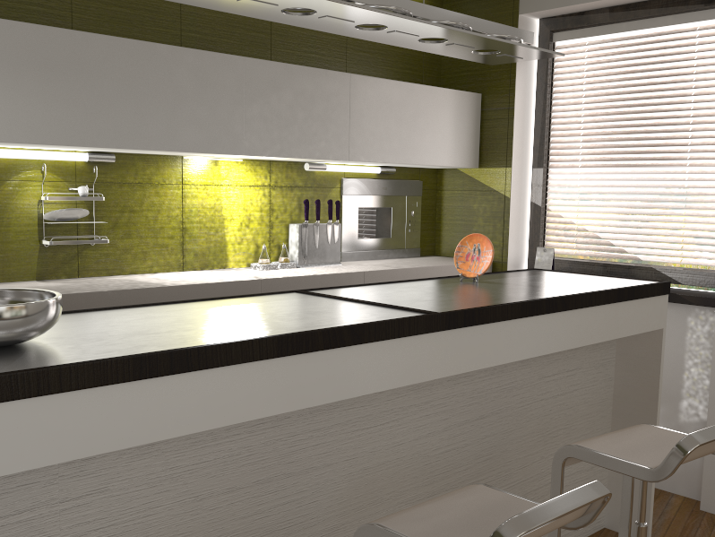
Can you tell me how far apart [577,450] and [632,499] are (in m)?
0.47

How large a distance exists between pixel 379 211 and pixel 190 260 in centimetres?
130

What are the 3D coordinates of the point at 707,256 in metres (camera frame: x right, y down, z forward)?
(1.75, -0.06, 4.02)

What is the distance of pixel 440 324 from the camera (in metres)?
2.31

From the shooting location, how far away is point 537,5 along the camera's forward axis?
4.44 m

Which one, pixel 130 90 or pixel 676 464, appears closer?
pixel 676 464

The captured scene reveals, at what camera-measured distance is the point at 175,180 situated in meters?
3.73

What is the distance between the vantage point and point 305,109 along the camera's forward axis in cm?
381

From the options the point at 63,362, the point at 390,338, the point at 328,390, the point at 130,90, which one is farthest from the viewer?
the point at 130,90

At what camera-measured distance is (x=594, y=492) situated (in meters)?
1.71

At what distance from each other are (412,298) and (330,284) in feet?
3.97

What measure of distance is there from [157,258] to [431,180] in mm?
1959

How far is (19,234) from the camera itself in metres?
3.24

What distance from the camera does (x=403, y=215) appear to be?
189 inches

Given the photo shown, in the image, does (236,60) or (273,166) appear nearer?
(236,60)

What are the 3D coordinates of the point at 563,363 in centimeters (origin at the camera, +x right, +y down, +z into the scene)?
(82, 38, 319)

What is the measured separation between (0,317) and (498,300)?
5.17 ft

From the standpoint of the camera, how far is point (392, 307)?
2421mm

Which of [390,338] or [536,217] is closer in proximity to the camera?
[390,338]

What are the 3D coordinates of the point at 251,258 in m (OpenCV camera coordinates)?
(-0.54, -0.05, 4.07)

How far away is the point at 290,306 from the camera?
2.42 metres

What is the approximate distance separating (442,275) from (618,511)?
1.54 metres

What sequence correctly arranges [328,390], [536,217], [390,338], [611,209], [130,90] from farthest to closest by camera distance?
[536,217] → [611,209] → [130,90] → [390,338] → [328,390]
